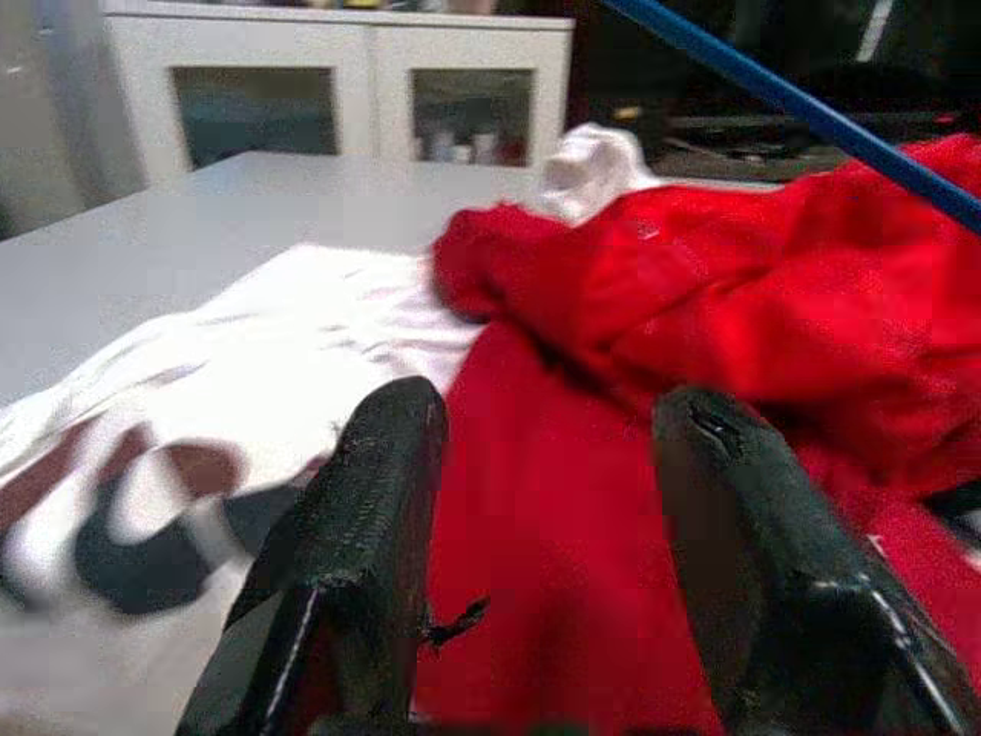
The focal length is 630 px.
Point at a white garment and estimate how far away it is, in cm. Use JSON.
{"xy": [593, 167], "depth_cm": 44.6}
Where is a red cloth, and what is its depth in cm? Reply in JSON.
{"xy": [819, 299], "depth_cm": 22.0}
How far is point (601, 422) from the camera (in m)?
0.240
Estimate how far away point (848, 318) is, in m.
0.212
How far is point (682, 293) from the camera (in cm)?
24.1
